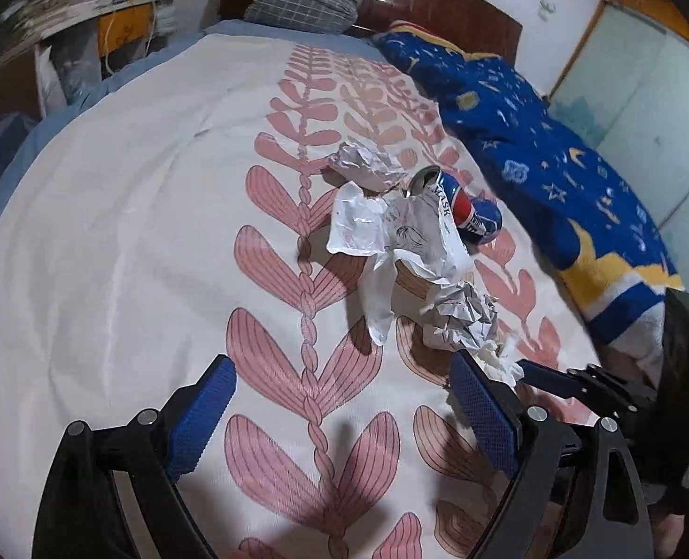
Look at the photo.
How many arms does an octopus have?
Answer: An octopus has eight arms.
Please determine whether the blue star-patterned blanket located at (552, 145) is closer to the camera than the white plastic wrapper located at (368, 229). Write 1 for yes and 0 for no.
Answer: 0
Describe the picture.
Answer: A black gripper with blue pads reaches over a bed with a pink leaf-patterned sheet, where crumpled white trash and a blue soda can lie near a blue blanket with stars and moons.
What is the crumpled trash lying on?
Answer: The crumpled trash is lying on a bed.
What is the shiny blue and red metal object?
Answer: Can
